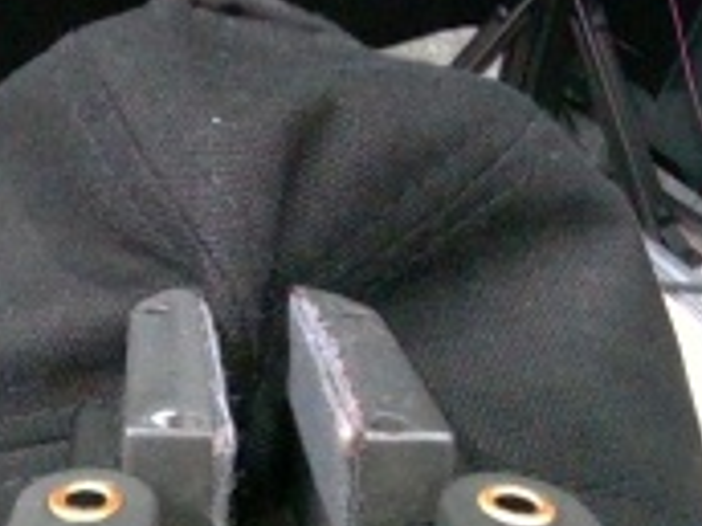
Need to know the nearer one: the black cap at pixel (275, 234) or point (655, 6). the black cap at pixel (275, 234)
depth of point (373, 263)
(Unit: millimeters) 131 mm
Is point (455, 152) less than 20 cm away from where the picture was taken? yes
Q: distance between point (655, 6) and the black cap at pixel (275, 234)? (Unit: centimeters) 142.6 cm
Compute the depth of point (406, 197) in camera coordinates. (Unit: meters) 0.133 m
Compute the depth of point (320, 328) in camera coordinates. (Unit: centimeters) 10.0 cm
